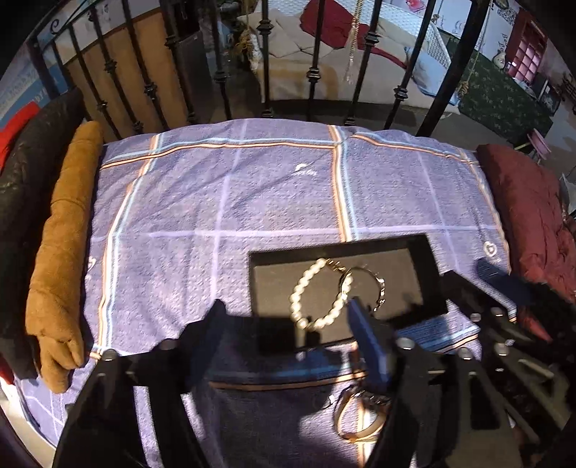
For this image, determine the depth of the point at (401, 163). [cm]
I'd estimate 30.5cm.

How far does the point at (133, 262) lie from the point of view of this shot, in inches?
I'd say 8.7in.

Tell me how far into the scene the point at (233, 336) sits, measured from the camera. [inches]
That's 7.8in.

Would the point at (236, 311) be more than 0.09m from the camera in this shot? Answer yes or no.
yes

